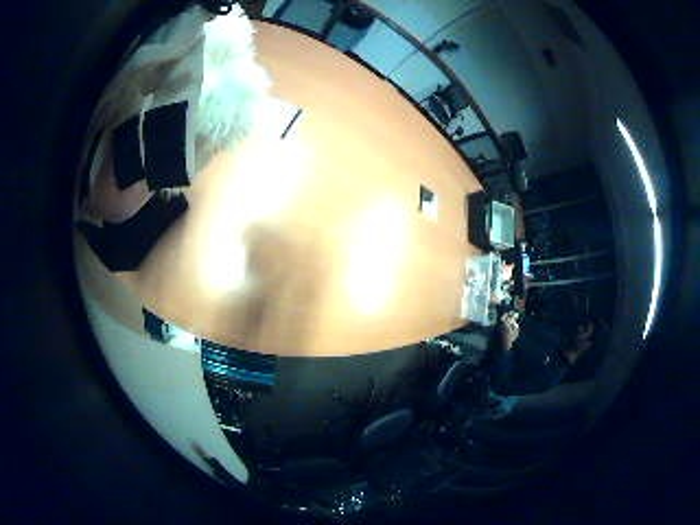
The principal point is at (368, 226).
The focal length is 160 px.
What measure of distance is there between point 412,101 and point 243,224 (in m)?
2.957

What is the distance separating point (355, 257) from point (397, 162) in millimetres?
475

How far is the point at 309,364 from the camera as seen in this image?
97.3cm

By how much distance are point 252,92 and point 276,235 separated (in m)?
0.523

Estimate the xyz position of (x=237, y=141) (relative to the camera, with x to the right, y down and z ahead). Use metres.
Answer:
(-0.393, -0.244, 0.366)

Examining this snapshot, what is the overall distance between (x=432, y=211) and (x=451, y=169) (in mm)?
483

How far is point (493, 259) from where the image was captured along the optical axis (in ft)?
3.140

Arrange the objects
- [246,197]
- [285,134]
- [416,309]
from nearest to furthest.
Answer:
[246,197] < [285,134] < [416,309]

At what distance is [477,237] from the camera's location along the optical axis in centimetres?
100.8

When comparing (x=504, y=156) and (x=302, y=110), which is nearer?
(x=302, y=110)

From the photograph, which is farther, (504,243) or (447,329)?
(504,243)

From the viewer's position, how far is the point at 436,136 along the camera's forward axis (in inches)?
41.10

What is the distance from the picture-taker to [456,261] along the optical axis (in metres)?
0.921

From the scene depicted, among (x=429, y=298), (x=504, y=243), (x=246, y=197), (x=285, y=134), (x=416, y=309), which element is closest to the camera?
(x=246, y=197)

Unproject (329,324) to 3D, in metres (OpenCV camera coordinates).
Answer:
(-0.125, 0.314, 0.448)

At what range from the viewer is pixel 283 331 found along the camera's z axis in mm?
370

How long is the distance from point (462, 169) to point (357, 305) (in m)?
1.302

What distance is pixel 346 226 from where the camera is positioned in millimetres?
538

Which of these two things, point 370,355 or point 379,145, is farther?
point 370,355

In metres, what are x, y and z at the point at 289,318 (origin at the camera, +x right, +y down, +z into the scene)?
(-0.223, 0.266, 0.389)

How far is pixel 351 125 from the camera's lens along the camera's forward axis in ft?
2.016

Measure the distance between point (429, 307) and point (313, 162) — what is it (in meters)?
0.807

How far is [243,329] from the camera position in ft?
1.020
